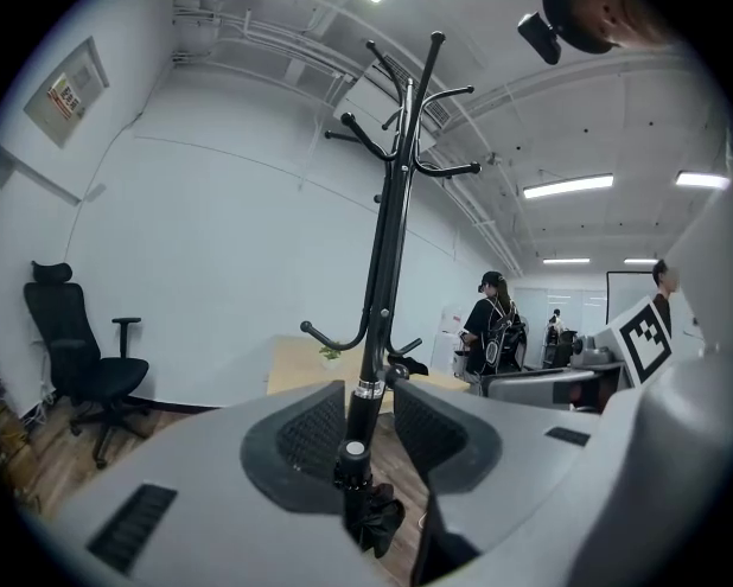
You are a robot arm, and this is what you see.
the spot at pixel (507, 350) range from camera: 1.12 meters
the spot at pixel (425, 279) depth (from camera): 2.37 meters
closer to viewer the spot at pixel (509, 219) vs the spot at pixel (499, 167): the spot at pixel (499, 167)
depth order the spot at pixel (332, 147) vs the spot at pixel (399, 327) - farther: the spot at pixel (399, 327)
range the spot at pixel (399, 327) to the spot at pixel (499, 167): 2.29 meters
estimated 3D distance, the spot at pixel (363, 165) to the spot at pixel (507, 350): 2.23 meters
